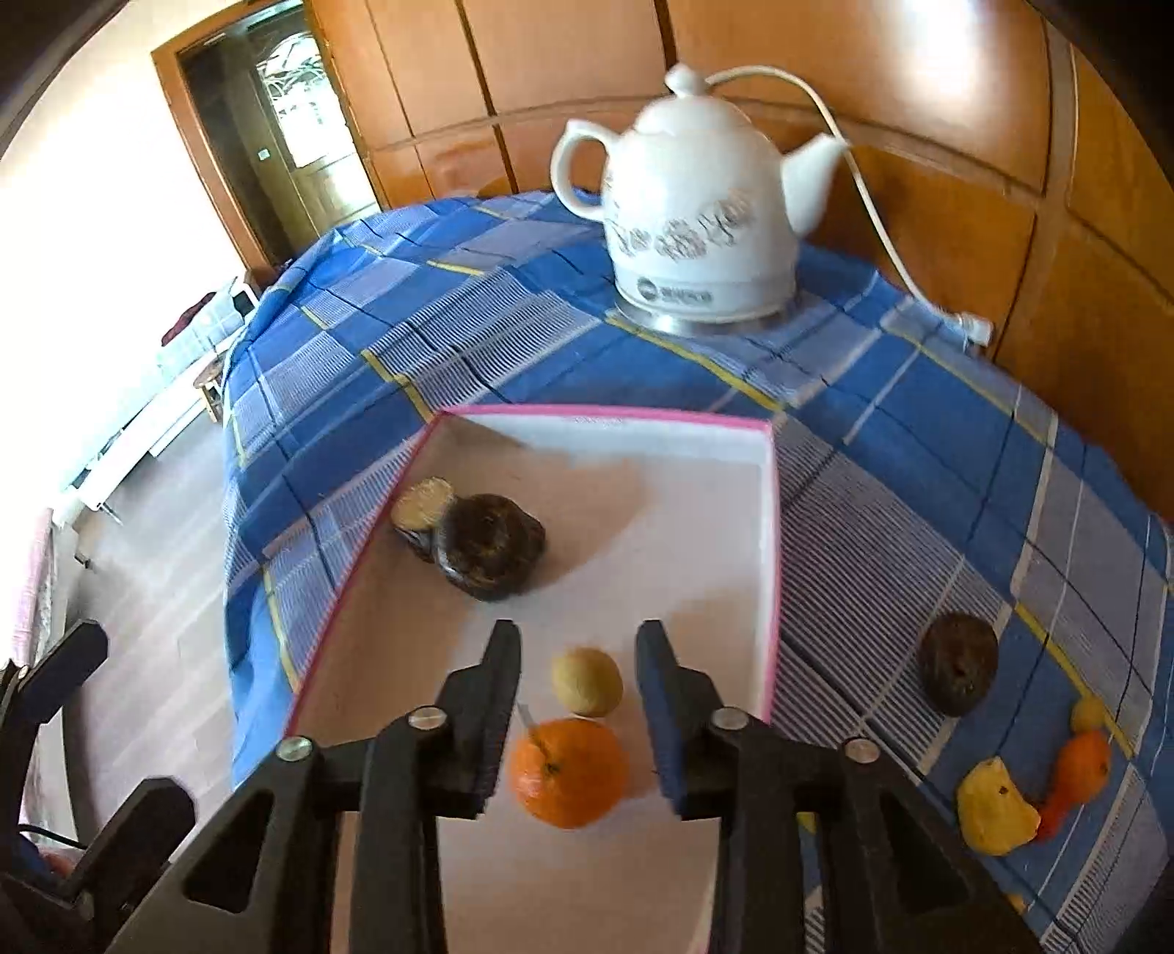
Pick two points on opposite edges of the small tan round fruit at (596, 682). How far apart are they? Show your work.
Actual size ≈ 2.6 cm
Endpoints: (553, 682), (622, 682)
Size in the image = 622 - 553 = 69 px
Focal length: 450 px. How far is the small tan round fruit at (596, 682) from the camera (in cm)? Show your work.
Distance = focal length * actual size / size in the image = 450 * 2.6 / 69 = 17.0 cm
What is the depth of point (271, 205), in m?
2.529
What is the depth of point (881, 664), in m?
0.158
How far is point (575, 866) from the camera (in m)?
0.134
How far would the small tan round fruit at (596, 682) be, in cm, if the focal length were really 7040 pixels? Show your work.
Distance = focal length * actual size / size in the image = 7040 * 2.6 / 69 = 265.3 cm
